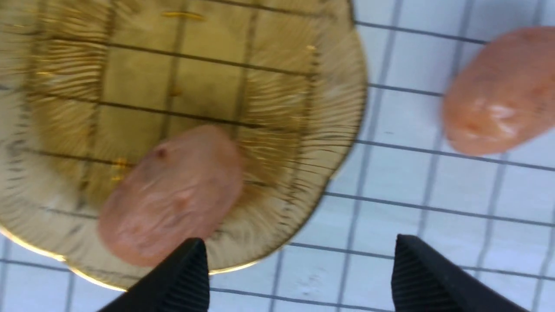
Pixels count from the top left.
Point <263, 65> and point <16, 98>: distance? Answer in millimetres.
165mm.
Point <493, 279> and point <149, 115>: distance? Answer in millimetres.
275mm.
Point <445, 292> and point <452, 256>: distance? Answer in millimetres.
227mm.
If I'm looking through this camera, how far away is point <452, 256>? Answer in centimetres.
28.8cm.
